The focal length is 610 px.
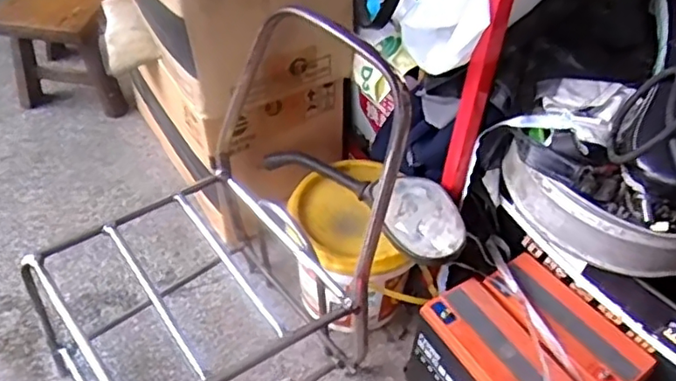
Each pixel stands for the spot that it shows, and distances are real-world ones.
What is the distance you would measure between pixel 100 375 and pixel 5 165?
62.9 cm

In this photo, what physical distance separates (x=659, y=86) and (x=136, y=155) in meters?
0.80

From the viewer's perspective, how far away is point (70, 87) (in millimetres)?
1143

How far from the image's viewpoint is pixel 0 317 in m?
0.81

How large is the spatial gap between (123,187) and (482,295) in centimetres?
60.8

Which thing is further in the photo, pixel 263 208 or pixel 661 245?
pixel 263 208

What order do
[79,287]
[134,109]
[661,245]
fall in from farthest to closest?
[134,109]
[79,287]
[661,245]

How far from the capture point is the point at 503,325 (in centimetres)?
65.3

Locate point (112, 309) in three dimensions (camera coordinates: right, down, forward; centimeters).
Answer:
(-30.8, 16.3, 83.5)

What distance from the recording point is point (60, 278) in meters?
0.87

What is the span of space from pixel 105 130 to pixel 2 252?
0.29 metres

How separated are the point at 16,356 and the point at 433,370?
1.718 feet

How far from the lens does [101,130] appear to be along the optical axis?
1089mm

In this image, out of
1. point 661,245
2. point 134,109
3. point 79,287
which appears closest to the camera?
point 661,245

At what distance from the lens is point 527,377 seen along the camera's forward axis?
609 mm

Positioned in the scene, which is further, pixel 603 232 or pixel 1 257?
pixel 1 257

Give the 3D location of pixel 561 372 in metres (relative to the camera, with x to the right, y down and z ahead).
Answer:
(0.226, 0.185, 0.620)

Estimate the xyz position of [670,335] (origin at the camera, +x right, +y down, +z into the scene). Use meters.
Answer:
(0.335, 0.147, 0.617)

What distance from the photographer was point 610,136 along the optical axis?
0.61 m

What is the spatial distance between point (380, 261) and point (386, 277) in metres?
0.03

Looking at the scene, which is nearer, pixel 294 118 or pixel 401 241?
pixel 401 241

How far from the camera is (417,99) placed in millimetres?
736

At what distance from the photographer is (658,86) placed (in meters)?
0.60
